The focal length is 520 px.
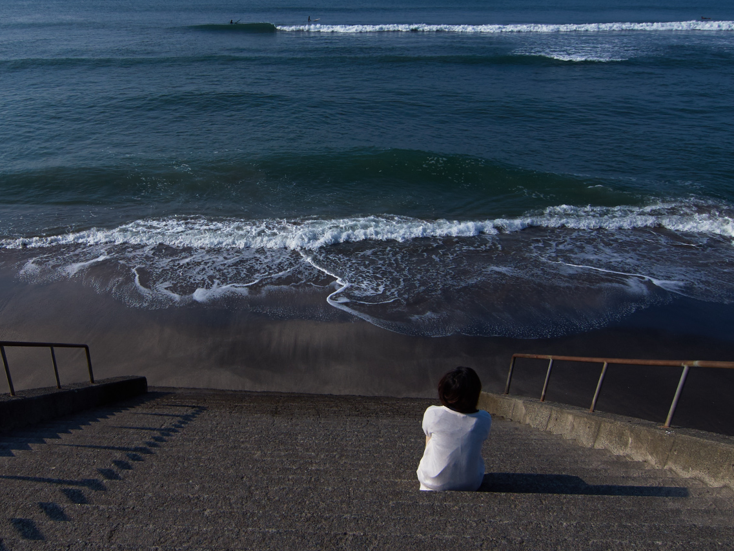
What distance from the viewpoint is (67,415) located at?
628cm

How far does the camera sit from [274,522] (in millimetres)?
3208

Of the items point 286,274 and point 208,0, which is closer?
point 286,274

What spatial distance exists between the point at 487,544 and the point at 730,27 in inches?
2738

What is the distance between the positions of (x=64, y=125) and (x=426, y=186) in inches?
635

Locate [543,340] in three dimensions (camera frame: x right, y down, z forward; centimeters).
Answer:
(331, 125, 1095)

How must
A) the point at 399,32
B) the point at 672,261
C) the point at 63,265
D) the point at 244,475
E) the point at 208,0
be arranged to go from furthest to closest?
the point at 208,0 → the point at 399,32 → the point at 672,261 → the point at 63,265 → the point at 244,475

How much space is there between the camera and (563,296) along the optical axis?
12370 mm

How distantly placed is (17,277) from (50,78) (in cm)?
2318

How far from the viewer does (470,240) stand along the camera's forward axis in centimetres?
1489

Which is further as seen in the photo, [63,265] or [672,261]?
[672,261]

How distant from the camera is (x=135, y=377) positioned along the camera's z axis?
27.1ft

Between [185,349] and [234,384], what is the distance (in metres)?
1.39

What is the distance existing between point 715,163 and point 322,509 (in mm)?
21949

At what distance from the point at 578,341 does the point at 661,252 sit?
5331 millimetres

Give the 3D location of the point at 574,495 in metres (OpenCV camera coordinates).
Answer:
(1.40, 1.53, 3.97)

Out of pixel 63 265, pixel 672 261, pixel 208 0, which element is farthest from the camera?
pixel 208 0

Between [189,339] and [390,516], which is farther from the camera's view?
[189,339]

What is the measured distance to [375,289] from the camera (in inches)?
477

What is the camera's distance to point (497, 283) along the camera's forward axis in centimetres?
1270

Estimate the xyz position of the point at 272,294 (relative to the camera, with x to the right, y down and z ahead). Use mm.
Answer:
(-2164, 416, 11528)

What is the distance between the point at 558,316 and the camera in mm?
11691

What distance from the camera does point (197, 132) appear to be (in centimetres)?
2155
